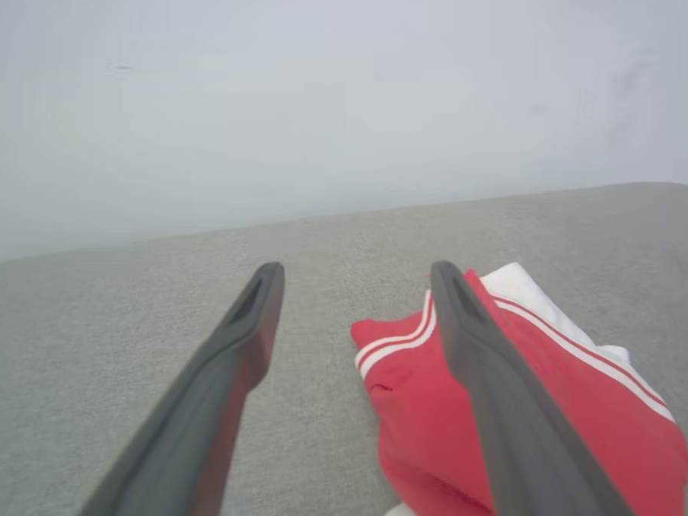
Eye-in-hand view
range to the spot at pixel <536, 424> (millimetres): 58
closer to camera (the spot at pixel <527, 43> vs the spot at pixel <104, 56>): spot at pixel <104, 56>
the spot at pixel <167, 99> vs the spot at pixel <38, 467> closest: spot at pixel <38, 467>
